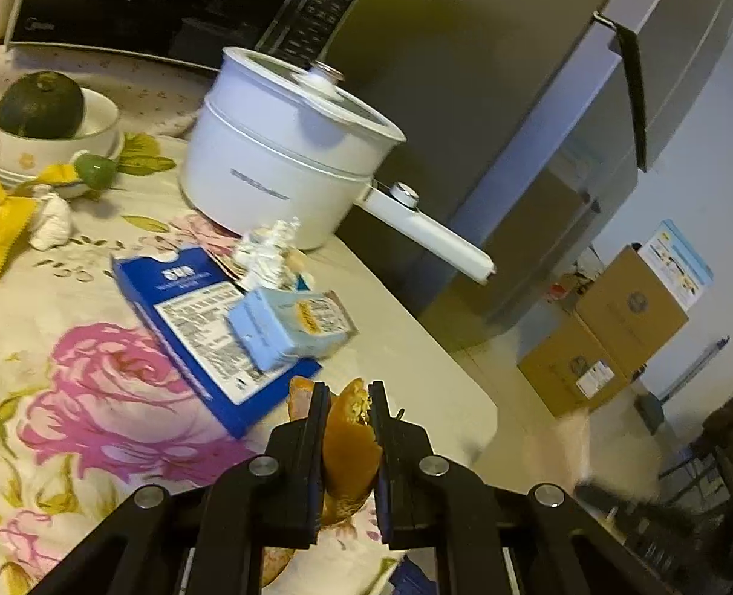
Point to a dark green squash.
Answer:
(38, 106)

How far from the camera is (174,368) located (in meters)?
0.241

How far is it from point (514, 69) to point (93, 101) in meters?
0.572

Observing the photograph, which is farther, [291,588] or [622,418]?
[622,418]

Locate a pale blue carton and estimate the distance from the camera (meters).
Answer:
(290, 320), 0.254 meters

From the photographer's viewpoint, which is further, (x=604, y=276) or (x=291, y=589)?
(x=604, y=276)

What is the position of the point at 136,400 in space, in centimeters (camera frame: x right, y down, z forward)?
(-15.1, 6.8, 20.6)

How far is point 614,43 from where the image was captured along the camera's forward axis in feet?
1.150

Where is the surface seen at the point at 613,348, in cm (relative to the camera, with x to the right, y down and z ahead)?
(83.5, 16.6, 104.8)

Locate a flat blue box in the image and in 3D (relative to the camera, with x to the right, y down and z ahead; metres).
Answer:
[199,315], at (-0.123, 0.013, 0.255)

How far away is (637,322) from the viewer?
0.992 metres

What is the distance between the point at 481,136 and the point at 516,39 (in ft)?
0.606

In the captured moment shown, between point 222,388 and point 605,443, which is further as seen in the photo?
point 605,443

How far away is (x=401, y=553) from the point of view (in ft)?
0.731

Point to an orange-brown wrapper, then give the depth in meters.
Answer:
(349,447), 0.082 meters

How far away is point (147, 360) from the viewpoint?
0.759 feet

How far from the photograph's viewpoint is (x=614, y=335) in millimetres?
1045

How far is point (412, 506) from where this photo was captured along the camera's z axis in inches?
2.77

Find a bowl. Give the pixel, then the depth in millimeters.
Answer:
[95,115], 286 millimeters

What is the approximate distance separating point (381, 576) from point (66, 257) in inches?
13.89

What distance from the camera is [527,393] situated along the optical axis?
1.182 meters

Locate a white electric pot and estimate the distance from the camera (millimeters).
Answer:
(277, 170), 340 millimeters

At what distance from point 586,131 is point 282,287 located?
1.628ft
